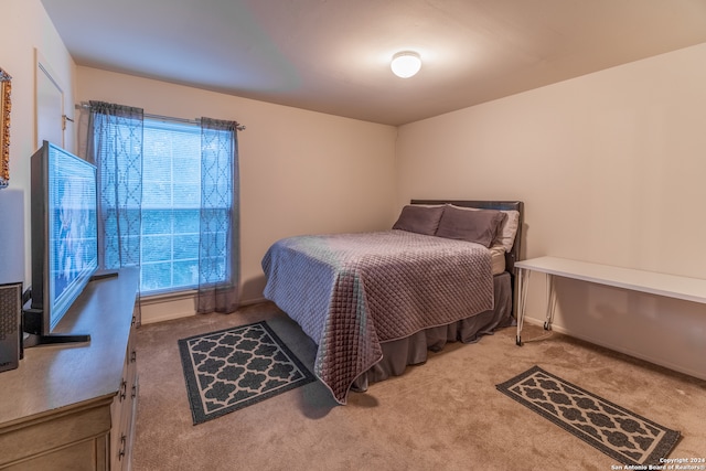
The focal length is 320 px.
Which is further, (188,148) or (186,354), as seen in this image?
(188,148)

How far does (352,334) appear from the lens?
6.60ft

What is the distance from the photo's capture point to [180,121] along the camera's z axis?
3072mm

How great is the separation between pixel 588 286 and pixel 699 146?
4.08 ft

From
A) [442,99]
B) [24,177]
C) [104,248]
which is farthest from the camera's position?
[442,99]

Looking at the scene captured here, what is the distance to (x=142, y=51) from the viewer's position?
2.39 m

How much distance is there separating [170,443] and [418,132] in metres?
4.07

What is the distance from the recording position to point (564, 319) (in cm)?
296

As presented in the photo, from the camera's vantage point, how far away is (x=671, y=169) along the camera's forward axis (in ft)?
7.68

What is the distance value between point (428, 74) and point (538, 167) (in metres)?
1.39

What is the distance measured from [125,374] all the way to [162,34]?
6.87 ft

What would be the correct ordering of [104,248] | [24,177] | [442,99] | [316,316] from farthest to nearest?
[442,99] → [104,248] → [316,316] → [24,177]

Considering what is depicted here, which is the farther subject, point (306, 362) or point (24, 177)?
point (306, 362)

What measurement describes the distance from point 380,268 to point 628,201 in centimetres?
208

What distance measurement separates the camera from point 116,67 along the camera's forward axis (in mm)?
2703

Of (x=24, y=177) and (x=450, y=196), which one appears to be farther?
(x=450, y=196)

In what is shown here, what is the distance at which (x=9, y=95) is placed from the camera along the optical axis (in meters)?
1.27

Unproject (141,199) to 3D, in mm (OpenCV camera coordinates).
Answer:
(-1896, -327, 2916)

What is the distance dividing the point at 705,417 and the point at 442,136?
326 cm

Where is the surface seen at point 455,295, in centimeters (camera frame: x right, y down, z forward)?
(81, 48, 259)

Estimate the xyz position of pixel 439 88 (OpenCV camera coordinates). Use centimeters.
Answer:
(82, -139, 308)

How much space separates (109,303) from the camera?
1477 millimetres

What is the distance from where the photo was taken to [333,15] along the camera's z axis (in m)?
1.88
